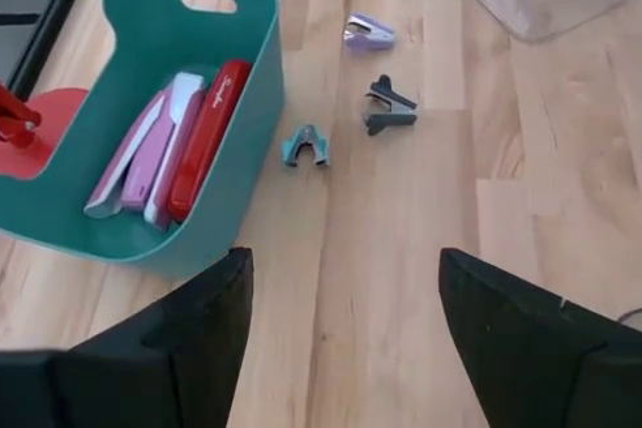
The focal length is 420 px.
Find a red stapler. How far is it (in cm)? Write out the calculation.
Location: (208, 123)
Opposite edges: (172, 217), (237, 61)
Span in pixels = √((237 − 172)² + (217 − 61)²) = 169 px
Real span ≈ 16.1 cm
Depth = focal length × real span ÷ span in pixels = 420 × 16.1 ÷ 169 = 40.0 cm
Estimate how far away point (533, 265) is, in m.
0.355
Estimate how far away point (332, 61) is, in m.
0.480
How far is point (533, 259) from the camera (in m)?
0.357
